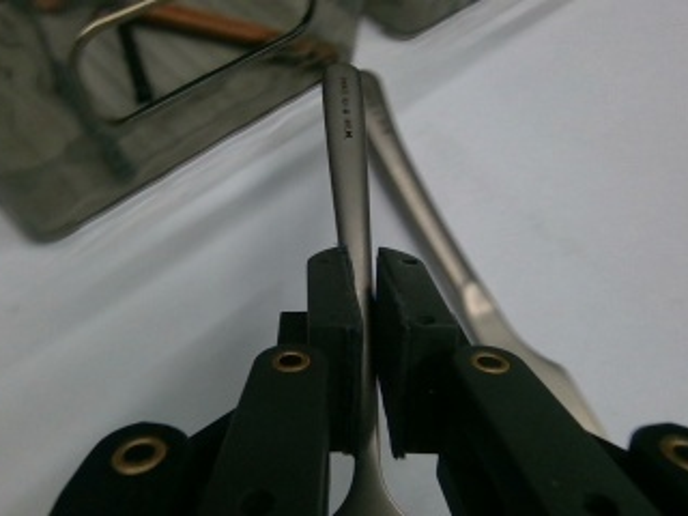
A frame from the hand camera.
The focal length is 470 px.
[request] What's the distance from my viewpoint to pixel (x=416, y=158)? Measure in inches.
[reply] 7.3 inches
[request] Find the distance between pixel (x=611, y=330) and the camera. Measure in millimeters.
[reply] 158 millimeters
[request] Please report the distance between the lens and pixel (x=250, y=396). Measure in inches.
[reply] 2.5 inches
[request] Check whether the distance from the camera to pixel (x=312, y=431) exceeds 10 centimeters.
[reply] No
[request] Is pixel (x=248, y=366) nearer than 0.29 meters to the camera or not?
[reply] Yes
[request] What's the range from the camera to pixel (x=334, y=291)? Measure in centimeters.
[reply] 8.6 centimeters
